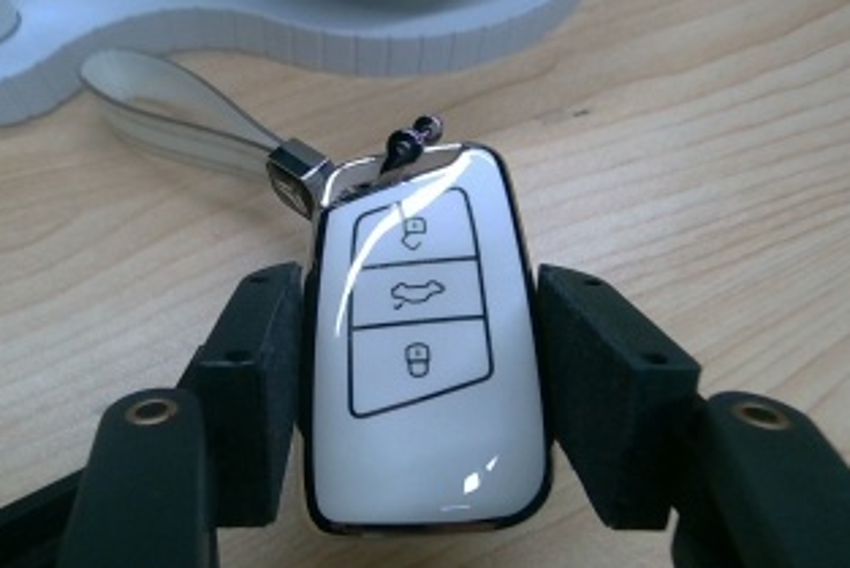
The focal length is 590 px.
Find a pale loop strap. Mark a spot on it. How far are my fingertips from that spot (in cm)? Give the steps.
Where the fingertips would meet: at (411, 316), depth ≈ 11.4 cm
Pale loop strap: at (167, 110), depth ≈ 17.1 cm
Ahead = object depth - fingertip depth = 17.1 - 11.4 = 5.7 cm
Right of the fingertips ≈ -6.6 cm
Down from the fingertips ≈ -5.6 cm
Total distance = sqrt(ahead^2 + right^2 + down^2) = sqrt(5.7^2 + (-6.6)^2 + (-5.6)^2) = 10.4 cm
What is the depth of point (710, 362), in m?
0.147
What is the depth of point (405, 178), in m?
0.122
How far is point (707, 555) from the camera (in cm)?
6.4
